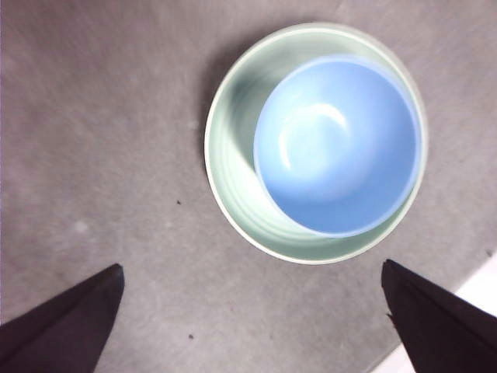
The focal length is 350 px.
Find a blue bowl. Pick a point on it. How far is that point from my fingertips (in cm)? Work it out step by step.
Where the fingertips would meet: pixel (257, 271), depth: about 12.3 cm
Blue bowl: pixel (337, 141), depth: about 33.1 cm
Ahead = object depth - fingertip depth = 33.1 - 12.3 = 20.8 cm
Right of the fingertips: about 7.7 cm
Down from the fingertips: about -7.2 cm
Straight-line distance = sqrt(ahead^2 + right^2 + down^2) = sqrt(20.8^2 + 7.7^2 + (-7.2)^2) = 23.3 cm
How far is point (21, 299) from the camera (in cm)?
29.2
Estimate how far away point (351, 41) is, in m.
0.302
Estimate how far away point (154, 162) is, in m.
0.302
